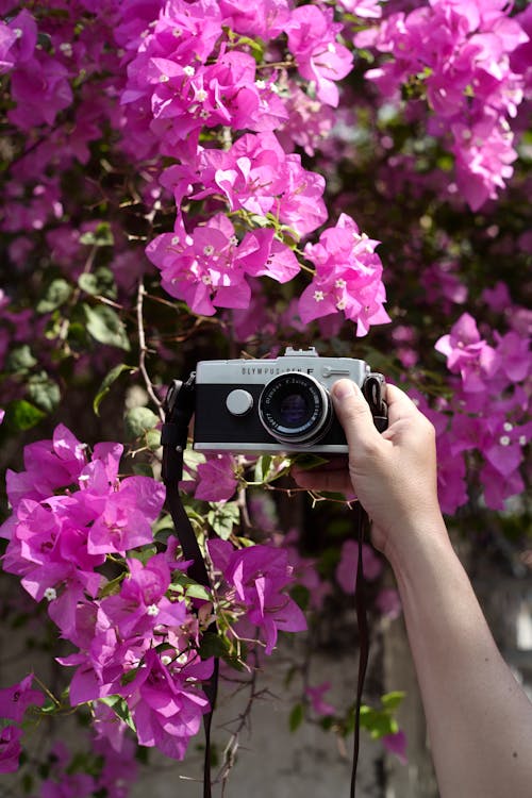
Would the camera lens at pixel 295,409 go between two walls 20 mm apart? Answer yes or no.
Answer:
No.
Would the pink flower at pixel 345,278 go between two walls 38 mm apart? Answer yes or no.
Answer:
No.
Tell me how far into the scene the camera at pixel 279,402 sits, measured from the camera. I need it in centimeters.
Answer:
97.3 cm.
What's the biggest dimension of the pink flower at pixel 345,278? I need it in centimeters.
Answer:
8.6 cm.
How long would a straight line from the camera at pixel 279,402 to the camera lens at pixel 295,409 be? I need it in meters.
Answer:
0.013 m.
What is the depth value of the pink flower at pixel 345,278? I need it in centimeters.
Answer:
104.9 cm.
